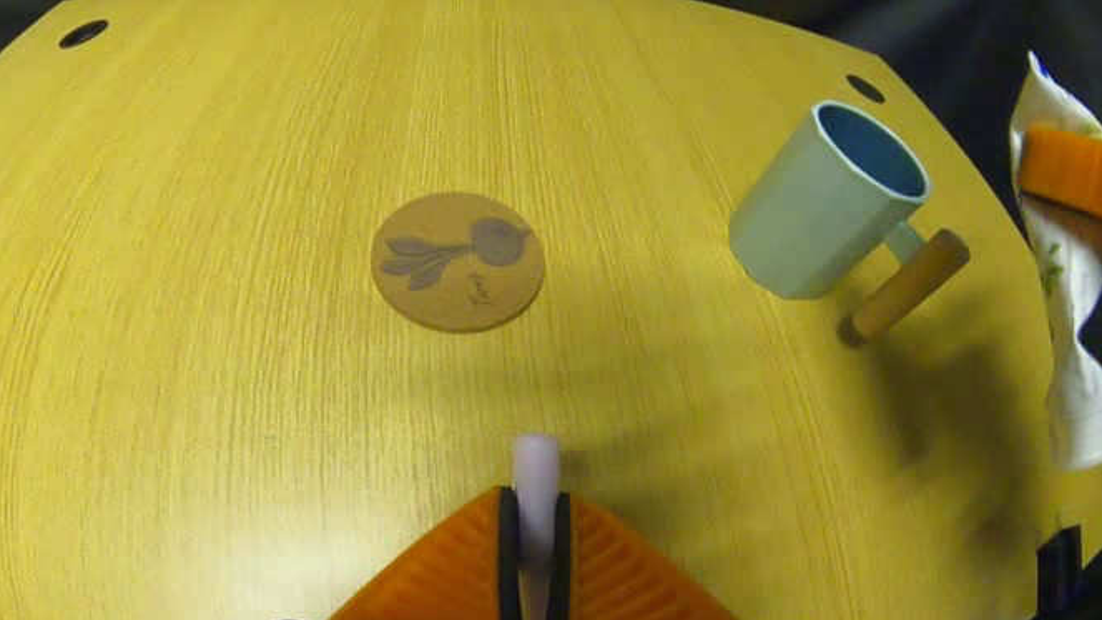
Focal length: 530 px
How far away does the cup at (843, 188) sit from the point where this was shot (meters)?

0.21 meters.

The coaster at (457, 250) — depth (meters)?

0.26 meters.

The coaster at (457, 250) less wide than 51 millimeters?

No.

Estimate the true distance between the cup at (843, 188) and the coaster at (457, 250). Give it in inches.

7 inches.

